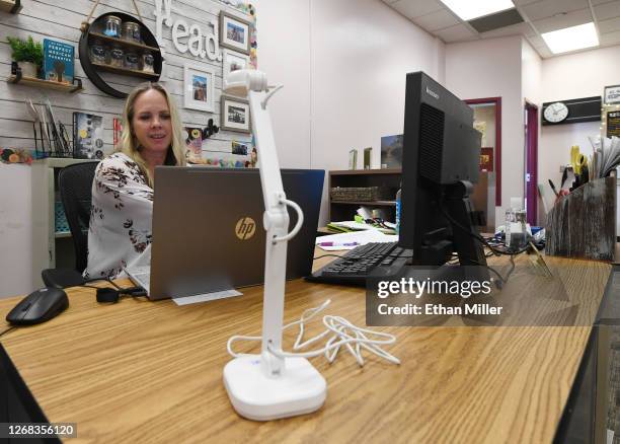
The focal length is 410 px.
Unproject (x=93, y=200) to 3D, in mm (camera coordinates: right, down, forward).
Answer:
(-727, -73, 1367)

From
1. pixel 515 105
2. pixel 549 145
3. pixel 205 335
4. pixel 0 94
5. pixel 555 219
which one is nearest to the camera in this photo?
pixel 205 335

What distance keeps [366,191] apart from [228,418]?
2.65 m

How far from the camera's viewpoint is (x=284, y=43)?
2973mm

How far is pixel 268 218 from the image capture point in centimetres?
43

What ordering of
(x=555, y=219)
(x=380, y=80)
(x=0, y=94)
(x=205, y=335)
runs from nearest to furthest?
(x=205, y=335) → (x=555, y=219) → (x=0, y=94) → (x=380, y=80)

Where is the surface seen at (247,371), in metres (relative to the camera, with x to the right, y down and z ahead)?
(-0.07, 0.17, 0.46)

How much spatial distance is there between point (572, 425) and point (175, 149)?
1.63 m

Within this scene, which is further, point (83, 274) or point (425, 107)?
point (83, 274)

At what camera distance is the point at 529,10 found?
4.11m

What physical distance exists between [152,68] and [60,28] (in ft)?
1.45

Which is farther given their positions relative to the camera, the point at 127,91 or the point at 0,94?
the point at 127,91

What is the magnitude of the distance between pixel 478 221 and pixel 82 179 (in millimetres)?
1314

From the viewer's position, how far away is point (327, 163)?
3393mm

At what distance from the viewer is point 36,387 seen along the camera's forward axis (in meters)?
0.46

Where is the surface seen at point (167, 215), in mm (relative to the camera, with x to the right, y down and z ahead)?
(-251, -12, 717)

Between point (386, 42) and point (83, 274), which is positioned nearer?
point (83, 274)

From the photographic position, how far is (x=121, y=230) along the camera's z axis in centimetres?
135

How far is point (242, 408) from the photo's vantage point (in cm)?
40

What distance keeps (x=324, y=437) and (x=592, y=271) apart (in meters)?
1.00

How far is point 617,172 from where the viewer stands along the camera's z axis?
3.93 feet

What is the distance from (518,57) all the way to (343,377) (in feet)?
17.5

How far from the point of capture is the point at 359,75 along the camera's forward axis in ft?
12.2
